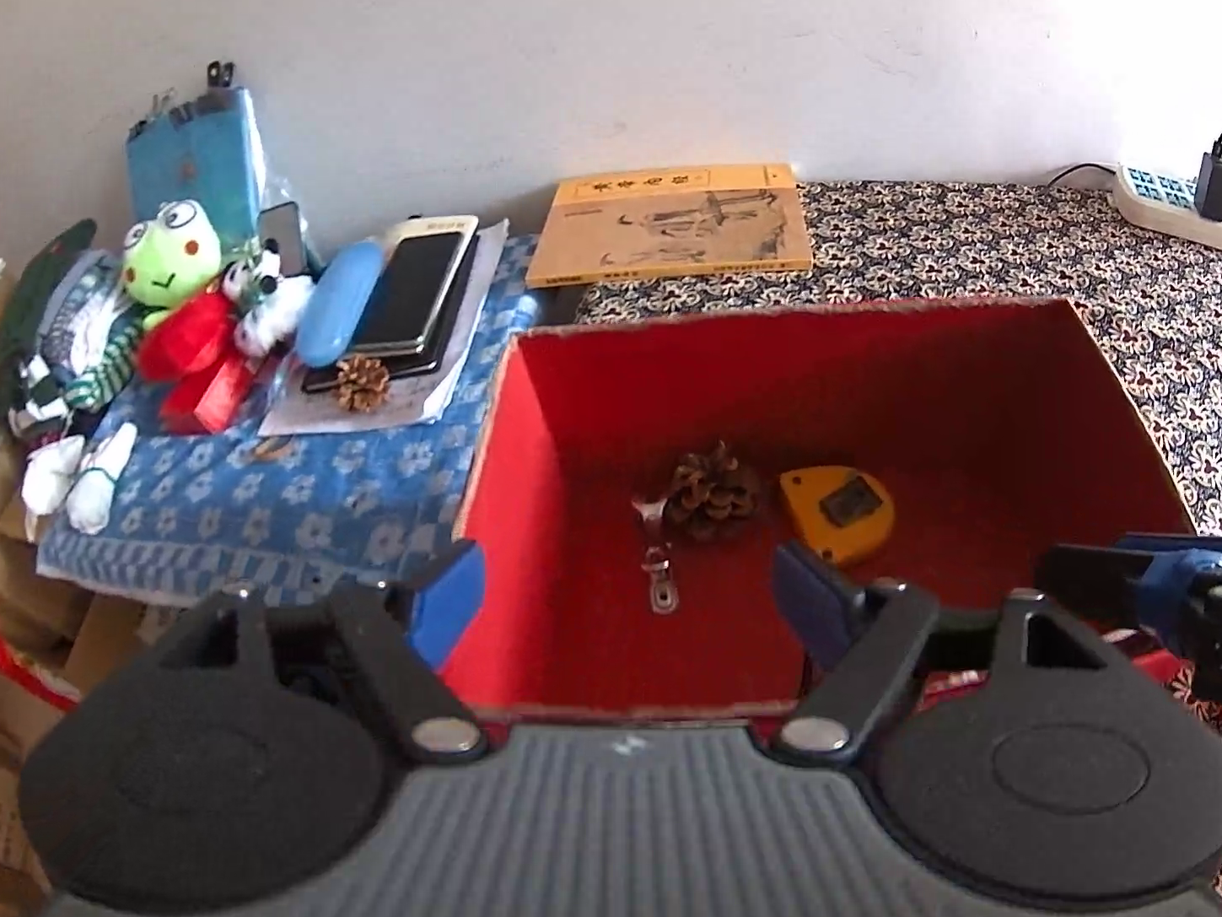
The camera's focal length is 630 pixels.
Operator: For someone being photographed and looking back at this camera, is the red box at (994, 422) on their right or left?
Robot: Left
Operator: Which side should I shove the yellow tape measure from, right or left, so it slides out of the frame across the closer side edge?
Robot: Left
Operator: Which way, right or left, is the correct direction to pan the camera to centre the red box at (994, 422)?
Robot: Right
